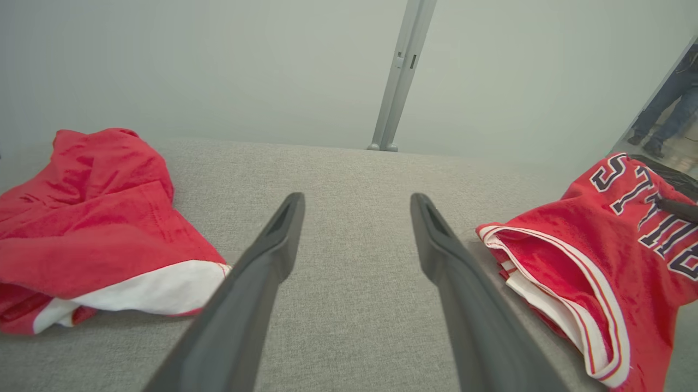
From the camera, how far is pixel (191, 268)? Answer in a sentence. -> Pixel (191, 268) is at a depth of 18.9 cm.
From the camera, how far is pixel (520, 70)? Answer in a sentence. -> Pixel (520, 70) is at a depth of 76.7 cm.
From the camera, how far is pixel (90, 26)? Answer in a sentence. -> Pixel (90, 26) is at a depth of 50.7 cm.
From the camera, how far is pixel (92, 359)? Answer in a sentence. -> Pixel (92, 359) is at a depth of 16.0 cm.
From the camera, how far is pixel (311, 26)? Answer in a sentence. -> Pixel (311, 26) is at a depth of 59.6 cm.
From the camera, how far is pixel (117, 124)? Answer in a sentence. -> Pixel (117, 124) is at a depth of 62.7 cm.
